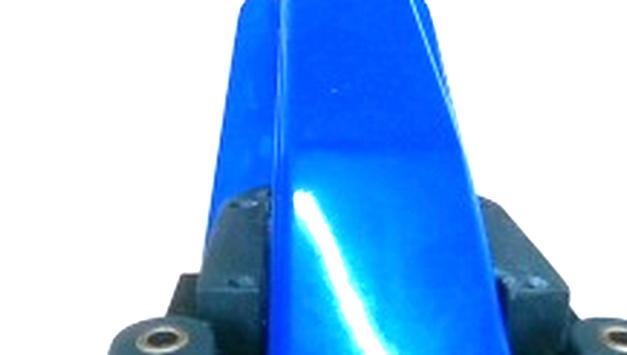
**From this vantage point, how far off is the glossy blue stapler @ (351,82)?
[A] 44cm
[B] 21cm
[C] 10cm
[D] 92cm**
C

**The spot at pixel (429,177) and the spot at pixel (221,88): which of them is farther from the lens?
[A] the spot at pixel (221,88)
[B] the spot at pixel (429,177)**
A

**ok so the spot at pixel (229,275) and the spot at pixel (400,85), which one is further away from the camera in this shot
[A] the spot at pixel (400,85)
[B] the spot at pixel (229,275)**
A

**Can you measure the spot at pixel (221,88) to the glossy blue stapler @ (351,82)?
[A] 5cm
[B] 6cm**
B

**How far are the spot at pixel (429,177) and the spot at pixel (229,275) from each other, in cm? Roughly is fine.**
3cm.

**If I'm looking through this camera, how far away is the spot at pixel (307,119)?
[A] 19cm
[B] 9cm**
B

